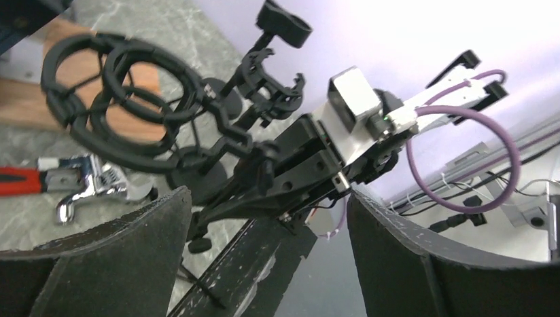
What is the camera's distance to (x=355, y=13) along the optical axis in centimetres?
69.6

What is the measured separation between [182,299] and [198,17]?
704 mm

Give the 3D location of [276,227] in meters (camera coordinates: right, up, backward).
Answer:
(-0.006, -0.130, -0.549)

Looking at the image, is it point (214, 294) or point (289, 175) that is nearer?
point (289, 175)

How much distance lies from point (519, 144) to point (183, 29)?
32.52 inches

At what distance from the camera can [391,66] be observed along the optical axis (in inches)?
28.09

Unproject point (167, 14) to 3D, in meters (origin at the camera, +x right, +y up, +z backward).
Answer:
(-0.272, 0.349, -0.707)

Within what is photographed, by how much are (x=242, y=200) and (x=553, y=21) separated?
717mm

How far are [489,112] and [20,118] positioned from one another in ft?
2.888

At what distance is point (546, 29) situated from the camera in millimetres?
579

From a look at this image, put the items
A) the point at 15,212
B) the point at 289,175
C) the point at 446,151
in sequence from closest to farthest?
the point at 289,175 → the point at 15,212 → the point at 446,151

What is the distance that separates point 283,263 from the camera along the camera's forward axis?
20.07 inches

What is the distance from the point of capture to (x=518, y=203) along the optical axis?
685mm

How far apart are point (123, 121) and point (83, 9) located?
26.7 cm

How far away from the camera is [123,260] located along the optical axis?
8.4 centimetres

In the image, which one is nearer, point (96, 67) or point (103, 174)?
point (103, 174)

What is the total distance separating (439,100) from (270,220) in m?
0.343

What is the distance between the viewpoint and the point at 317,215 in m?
0.646

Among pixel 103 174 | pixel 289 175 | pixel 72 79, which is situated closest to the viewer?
pixel 289 175

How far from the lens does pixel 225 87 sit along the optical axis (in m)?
0.625

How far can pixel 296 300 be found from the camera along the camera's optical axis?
487mm

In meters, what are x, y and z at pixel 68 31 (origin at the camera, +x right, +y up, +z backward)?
(-0.349, 0.210, -0.481)

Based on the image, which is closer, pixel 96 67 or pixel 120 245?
pixel 120 245
